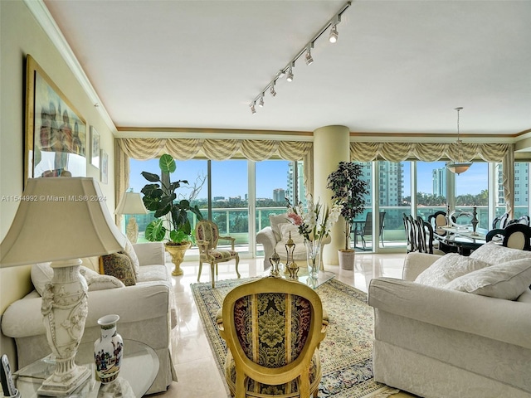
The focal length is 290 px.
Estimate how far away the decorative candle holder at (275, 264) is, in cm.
240.1
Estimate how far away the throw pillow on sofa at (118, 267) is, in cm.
238.3
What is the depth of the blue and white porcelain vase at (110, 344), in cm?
116.9
